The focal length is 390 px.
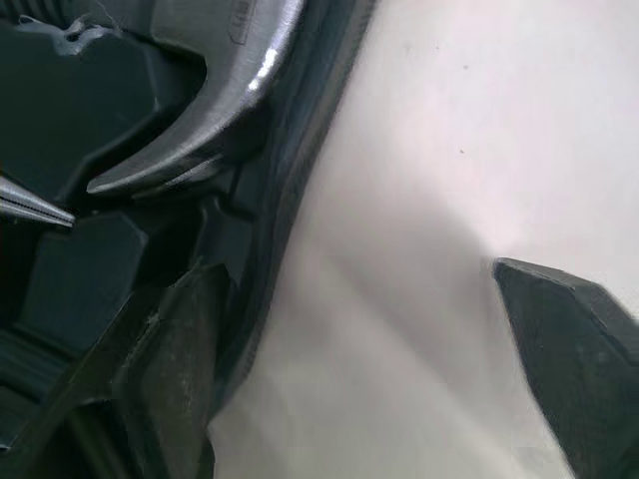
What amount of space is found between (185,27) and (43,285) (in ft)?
0.250

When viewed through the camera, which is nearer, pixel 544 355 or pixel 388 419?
pixel 544 355

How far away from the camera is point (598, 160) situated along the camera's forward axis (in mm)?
99

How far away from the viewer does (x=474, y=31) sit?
0.104m

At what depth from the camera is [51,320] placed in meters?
0.103

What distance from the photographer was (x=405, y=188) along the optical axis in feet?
0.350

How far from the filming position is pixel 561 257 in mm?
100

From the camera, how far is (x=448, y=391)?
0.344 ft

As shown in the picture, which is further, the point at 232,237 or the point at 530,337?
the point at 232,237

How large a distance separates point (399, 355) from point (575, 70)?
3.48 inches

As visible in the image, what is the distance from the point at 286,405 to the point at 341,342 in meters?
0.025

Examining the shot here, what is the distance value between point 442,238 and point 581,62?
2.26 inches

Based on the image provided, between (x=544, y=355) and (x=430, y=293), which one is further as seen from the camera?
(x=430, y=293)

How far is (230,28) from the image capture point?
8.8 centimetres

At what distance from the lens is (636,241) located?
3.81 inches

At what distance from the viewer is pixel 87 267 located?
0.100 metres

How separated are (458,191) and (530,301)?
0.035 metres

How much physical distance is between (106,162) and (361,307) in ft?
0.250

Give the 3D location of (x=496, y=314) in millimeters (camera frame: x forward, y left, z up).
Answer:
(103, -47, -20)

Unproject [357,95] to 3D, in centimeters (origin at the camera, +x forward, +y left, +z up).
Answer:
(10.8, -1.1, 4.1)

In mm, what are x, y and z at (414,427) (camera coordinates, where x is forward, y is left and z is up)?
(107, -26, -51)
